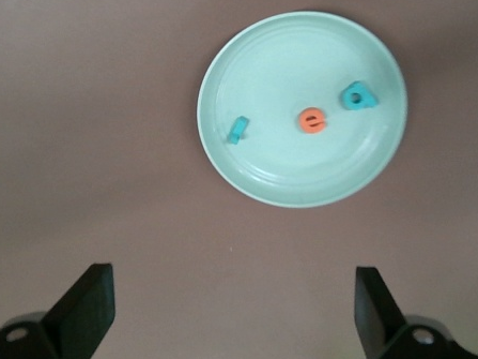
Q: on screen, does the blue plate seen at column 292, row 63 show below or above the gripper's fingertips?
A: The blue plate seen at column 292, row 63 appears above the gripper's fingertips in the camera image.
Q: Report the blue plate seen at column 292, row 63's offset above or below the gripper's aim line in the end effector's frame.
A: Shift 9.0cm up.
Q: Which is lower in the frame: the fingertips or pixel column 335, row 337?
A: Pixel column 335, row 337 is lower in the frame.
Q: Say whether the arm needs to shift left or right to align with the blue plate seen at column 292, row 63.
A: It's right for the blue plate seen at column 292, row 63.
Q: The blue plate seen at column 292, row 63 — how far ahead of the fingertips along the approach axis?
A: 24.2cm along the approach axis.
